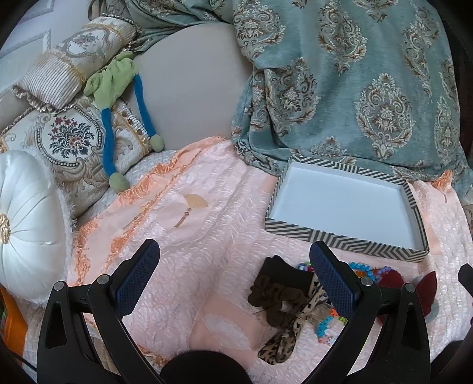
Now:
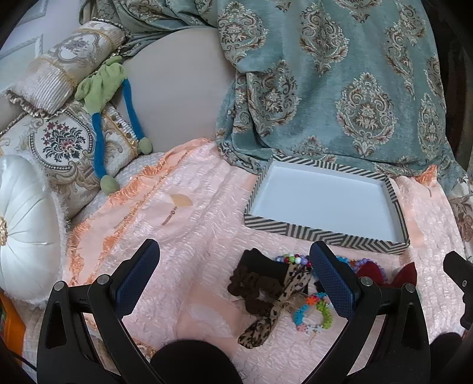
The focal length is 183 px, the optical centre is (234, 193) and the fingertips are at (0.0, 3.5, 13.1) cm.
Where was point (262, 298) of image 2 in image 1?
[285, 310]
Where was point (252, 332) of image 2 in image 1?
[273, 346]
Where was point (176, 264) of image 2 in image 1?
[191, 271]
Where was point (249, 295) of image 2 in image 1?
[272, 306]
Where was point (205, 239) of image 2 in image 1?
[223, 244]
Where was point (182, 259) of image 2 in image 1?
[198, 266]
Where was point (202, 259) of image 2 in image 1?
[219, 266]
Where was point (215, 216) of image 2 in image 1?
[234, 219]
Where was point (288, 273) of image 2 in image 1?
[313, 283]
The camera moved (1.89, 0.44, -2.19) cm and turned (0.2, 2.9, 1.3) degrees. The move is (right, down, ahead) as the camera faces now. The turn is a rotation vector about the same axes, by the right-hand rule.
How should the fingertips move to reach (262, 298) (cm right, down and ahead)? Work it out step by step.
Same point in image 1: (285, 310)
Lens distortion: too large to triangulate
Estimated depth ≈ 20.7 cm
Right of the camera ≈ 3.7 cm
Down from the camera ≈ 13.7 cm
From the fingertips = (right, down, depth) - fingertips = (3.7, 13.7, 20.7) - (0.0, 3.5, 13.1) = (3.7, 10.2, 7.6) cm
If I closed now, would that point be between the fingertips? no
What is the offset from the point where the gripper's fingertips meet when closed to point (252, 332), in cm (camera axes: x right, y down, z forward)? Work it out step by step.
Same point in image 1: (273, 346)
Lens distortion: too large to triangulate
Estimated depth ≈ 17.1 cm
Right of the camera ≈ 2.1 cm
Down from the camera ≈ 16.5 cm
From the fingertips = (right, down, depth) - fingertips = (2.1, 16.5, 17.1) - (0.0, 3.5, 13.1) = (2.1, 13.0, 4.0) cm
If I closed now, would that point be between the fingertips? no
